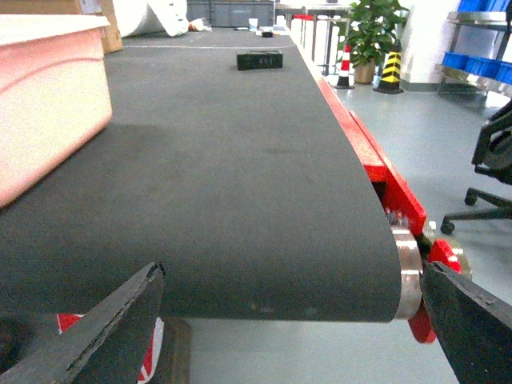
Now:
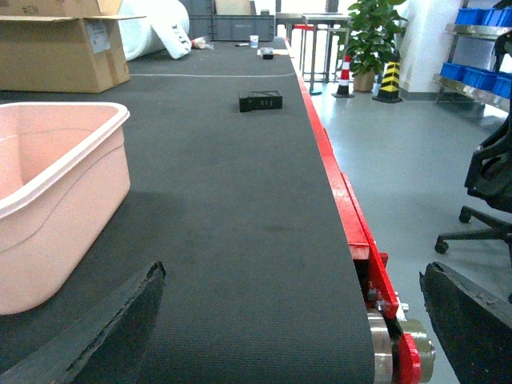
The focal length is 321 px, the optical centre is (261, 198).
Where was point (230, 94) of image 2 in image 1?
[228, 59]
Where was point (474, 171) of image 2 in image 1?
[482, 146]
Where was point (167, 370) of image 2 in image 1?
hidden
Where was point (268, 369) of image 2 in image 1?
[268, 280]
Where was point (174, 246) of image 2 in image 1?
[158, 165]
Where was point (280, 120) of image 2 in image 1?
[280, 75]
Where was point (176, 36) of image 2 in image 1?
[173, 14]
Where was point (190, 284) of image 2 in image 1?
[173, 196]
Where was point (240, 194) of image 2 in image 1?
[236, 126]
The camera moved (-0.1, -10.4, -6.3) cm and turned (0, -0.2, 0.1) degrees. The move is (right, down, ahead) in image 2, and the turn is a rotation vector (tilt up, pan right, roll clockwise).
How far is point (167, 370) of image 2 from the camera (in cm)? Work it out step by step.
Match in image 1: hidden, so can't triangulate
Depth by eye ≈ 31.5 cm
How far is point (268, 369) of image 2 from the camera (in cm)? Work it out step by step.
Match in image 1: (268, 280)
Lens distortion: small
Without the rotation = (268, 280) rotated by (0, 0.2, -0.1) degrees = (269, 280)
Shift in y = 280 - 369 = -89 px
Pixels from centre = 280 - 198 = 82 px
Depth = (focal length × move down - pixels from centre × move ahead) / shift = (321 × (-10.4) - 82 × (-6.3)) / (-89) = (-3338.4 - (-516.6)) / (-89) = -2821.8 / (-89) = 31.7 cm
